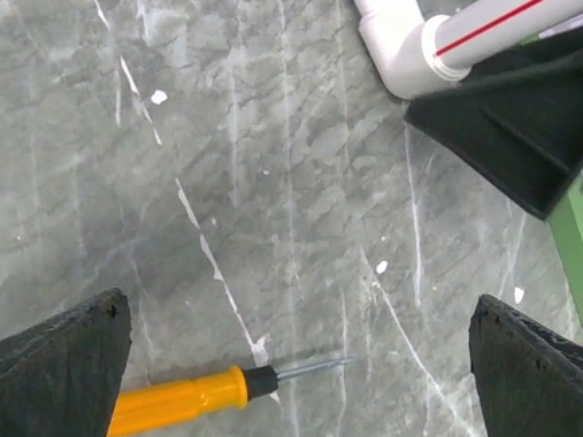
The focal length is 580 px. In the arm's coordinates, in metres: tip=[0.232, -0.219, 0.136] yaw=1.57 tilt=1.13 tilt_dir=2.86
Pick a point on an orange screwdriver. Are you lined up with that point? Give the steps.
Orange screwdriver: pixel (155, 406)
Spot straight below the gripper: (164, 313)
Gap right in the picture ≈ -0.006 m
Gap up in the picture ≈ -0.038 m
Picture right, in the arm's axes = (cos(yaw), sin(yaw)) = (cos(1.57), sin(1.57)) = (0.001, 1.000)
Picture up, in the arm's axes = (-sin(yaw), cos(yaw)) = (-1.000, 0.001)
Move = gap right * picture right + gap up * picture up = -0.006 * (0.001, 1.000) + (-0.038) * (-1.000, 0.001) = (0.038, -0.006) m
New position = tip + move = (0.232, -0.219) + (0.038, -0.006) = (0.270, -0.225) m
Length of the move = sqrt(0.038^2 + (-0.006)^2) = 0.038 m
Lined up (within 0.02 m)? 0.038 >= 0.02, so no
